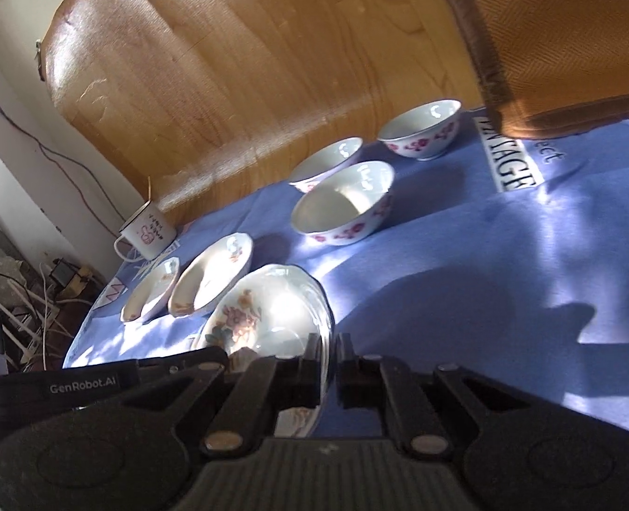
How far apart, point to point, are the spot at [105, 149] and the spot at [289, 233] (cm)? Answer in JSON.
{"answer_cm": 56.2}
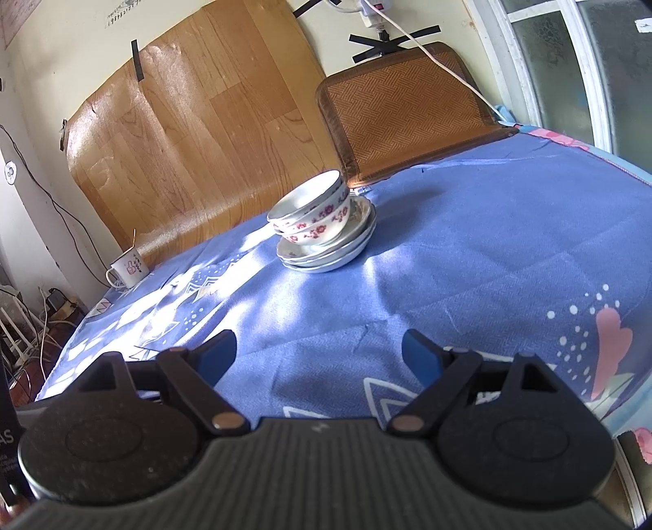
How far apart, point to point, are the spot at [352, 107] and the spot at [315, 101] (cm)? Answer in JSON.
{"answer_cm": 8.8}
